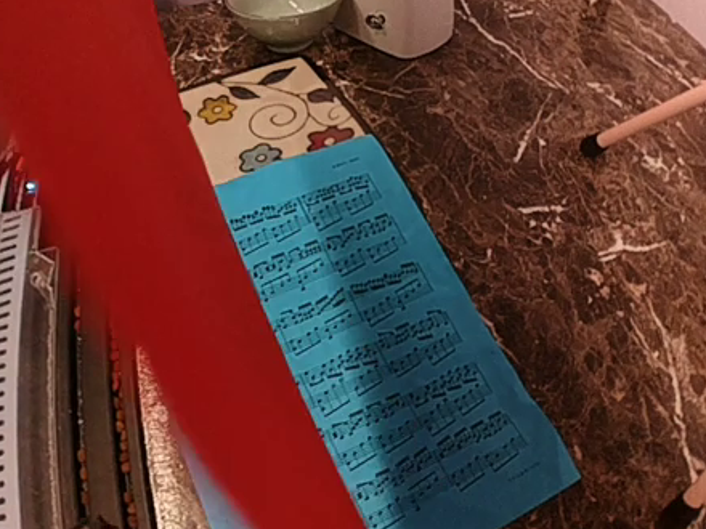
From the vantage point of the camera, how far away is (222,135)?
0.45m

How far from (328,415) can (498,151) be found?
270 mm

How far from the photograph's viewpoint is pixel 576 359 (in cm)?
34.3

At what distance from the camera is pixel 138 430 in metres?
0.32

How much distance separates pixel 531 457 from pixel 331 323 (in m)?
0.15

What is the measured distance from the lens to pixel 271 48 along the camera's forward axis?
0.53 metres

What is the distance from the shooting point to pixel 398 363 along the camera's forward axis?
1.115ft

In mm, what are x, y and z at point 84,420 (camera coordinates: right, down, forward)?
(-173, 100, 315)

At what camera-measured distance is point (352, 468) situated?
0.30 m

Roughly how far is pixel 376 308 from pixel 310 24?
293 millimetres

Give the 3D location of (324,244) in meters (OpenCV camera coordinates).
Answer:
(-0.019, -0.014, 0.375)

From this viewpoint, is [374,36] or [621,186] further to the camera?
[374,36]

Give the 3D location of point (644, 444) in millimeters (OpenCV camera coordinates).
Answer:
(187, 115, 306)

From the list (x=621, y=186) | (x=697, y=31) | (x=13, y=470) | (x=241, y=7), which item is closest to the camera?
(x=13, y=470)

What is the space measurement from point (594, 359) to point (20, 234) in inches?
17.72

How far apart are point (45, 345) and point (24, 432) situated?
0.07 m

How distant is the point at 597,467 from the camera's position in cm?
30.0

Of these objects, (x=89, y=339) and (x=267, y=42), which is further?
(x=267, y=42)

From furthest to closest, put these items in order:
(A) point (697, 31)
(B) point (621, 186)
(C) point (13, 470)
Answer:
(A) point (697, 31), (B) point (621, 186), (C) point (13, 470)

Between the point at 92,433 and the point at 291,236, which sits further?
the point at 291,236

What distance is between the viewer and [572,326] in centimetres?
35.7

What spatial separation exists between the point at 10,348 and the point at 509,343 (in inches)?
13.73

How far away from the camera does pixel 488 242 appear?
39.8cm
